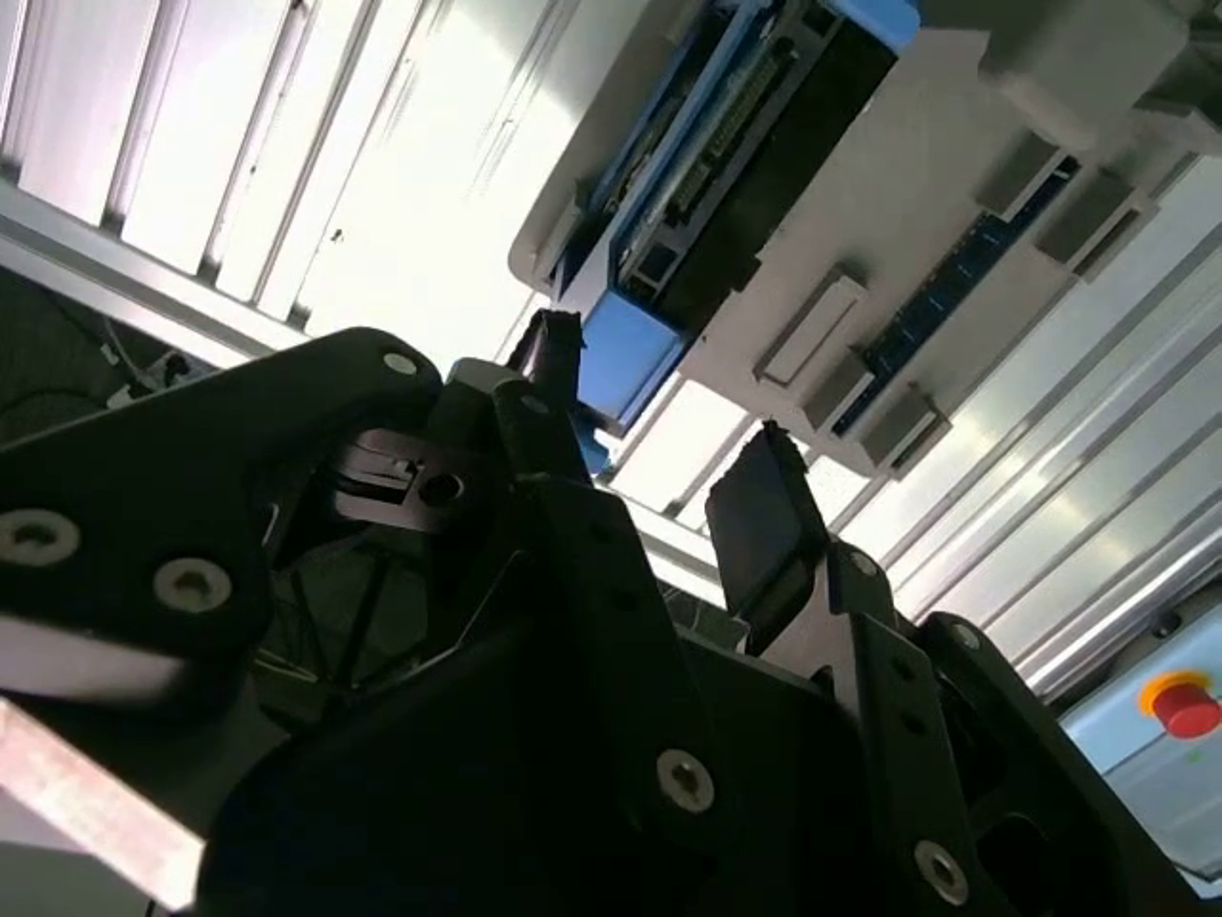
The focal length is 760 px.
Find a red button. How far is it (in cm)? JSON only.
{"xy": [1190, 715], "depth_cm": 39.7}
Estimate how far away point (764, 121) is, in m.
0.150
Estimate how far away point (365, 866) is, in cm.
5.5
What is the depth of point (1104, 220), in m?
0.286
